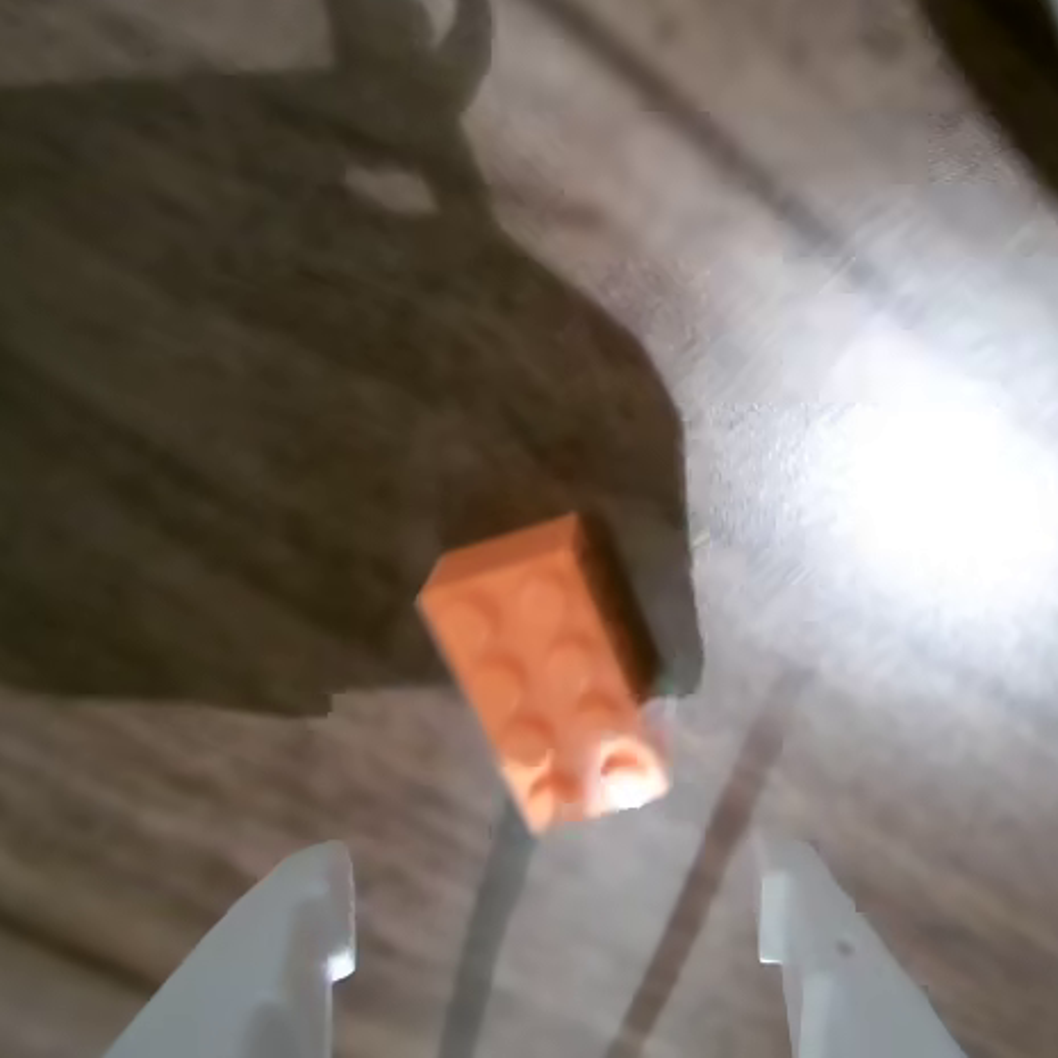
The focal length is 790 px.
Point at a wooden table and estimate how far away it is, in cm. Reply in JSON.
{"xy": [1052, 720], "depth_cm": 10.9}
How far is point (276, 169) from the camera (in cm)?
7.8
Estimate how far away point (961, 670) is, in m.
0.105
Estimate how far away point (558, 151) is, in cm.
7.9
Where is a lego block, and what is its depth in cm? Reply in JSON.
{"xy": [544, 670], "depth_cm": 8.6}
